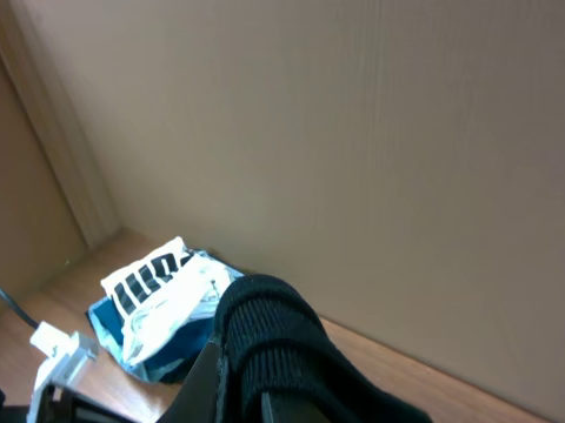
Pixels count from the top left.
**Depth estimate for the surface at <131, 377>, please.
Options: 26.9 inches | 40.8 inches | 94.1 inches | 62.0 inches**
26.9 inches

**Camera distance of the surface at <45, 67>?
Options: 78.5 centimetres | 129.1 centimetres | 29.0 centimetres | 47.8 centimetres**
78.5 centimetres

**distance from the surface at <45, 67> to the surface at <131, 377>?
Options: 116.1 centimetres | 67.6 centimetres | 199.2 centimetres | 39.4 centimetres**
67.6 centimetres

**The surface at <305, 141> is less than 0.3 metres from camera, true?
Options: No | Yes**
No

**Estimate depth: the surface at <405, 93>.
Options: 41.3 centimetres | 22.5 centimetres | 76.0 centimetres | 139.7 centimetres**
41.3 centimetres

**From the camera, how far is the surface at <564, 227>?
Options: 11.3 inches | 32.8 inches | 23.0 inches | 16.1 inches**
16.1 inches

